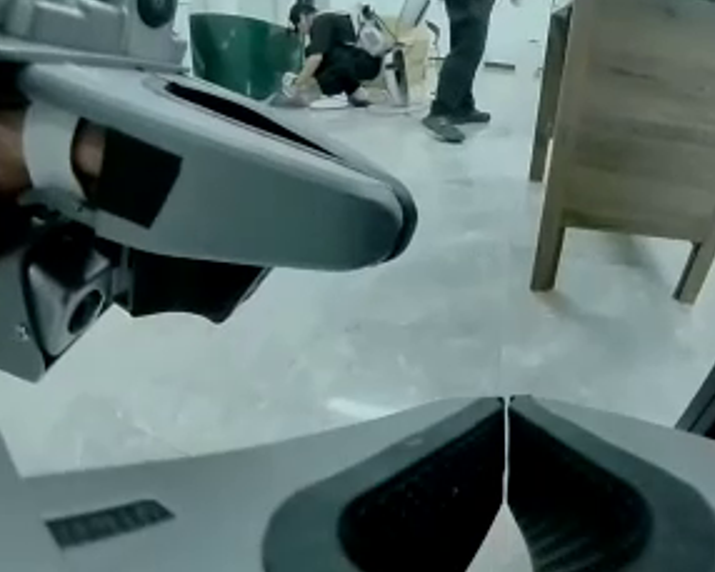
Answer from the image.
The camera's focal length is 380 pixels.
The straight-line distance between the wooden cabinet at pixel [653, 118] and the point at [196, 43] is 284.2 cm.
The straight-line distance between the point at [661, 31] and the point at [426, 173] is 117.3 cm.
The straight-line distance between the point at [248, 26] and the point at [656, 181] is 284.1 cm.
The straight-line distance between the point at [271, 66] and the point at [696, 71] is 302.6 cm.
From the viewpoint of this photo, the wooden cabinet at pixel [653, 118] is 53.2 cm away.
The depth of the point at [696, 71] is 43.5 cm.
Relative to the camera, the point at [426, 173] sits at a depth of 157.5 cm.
